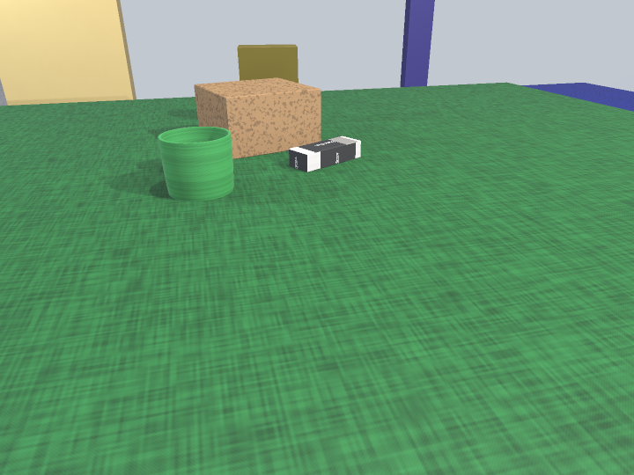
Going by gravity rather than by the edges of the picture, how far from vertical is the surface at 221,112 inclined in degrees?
0
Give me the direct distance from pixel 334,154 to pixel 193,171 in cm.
16.4
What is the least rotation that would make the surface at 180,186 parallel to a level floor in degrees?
86
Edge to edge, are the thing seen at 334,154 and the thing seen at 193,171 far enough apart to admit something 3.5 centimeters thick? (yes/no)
yes
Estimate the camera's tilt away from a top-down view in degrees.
64
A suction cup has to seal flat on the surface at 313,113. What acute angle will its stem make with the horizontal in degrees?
0
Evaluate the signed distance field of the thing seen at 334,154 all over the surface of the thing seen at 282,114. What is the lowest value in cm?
3.9
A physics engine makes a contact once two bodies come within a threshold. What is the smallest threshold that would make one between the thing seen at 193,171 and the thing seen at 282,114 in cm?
6.6
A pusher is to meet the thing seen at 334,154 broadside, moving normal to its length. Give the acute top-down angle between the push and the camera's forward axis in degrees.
42
